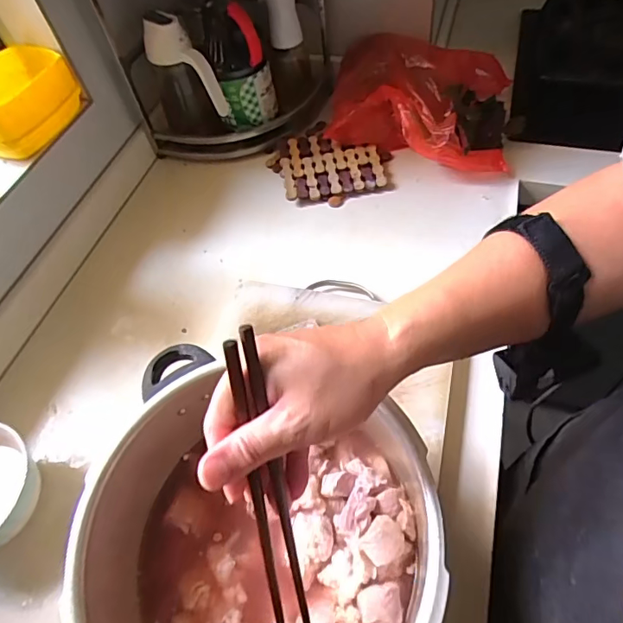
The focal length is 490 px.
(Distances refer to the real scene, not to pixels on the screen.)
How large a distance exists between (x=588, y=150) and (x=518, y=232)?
0.534 meters

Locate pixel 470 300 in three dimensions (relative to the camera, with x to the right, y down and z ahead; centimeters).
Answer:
(9.6, -0.7, 29.2)

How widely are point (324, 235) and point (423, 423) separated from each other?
31.1 cm

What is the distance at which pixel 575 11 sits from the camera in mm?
788

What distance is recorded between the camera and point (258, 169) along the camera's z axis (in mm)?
771

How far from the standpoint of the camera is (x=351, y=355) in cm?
27.9

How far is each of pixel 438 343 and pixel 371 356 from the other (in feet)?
0.143

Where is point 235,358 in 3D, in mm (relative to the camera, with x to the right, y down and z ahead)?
(-41, 25, 273)

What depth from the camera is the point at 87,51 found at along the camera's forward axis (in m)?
0.643

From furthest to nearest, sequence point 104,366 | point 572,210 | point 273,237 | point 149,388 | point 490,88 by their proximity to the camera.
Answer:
point 490,88
point 273,237
point 104,366
point 149,388
point 572,210

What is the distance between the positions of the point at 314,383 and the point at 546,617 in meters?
0.185

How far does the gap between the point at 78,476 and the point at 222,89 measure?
1.770 feet

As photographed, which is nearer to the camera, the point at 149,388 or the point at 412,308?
the point at 412,308

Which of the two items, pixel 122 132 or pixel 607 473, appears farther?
pixel 122 132

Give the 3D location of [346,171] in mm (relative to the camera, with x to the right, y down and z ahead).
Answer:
(55, -216, 732)

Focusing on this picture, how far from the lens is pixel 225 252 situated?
0.686 metres

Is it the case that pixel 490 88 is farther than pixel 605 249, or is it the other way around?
pixel 490 88

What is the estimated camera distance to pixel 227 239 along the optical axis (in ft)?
2.303

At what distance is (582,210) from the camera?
307mm

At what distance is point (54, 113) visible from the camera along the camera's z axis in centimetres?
60.6

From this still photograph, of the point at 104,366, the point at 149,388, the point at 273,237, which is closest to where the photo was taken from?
the point at 149,388

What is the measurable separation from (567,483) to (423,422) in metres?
0.185

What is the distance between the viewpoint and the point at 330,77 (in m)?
0.807
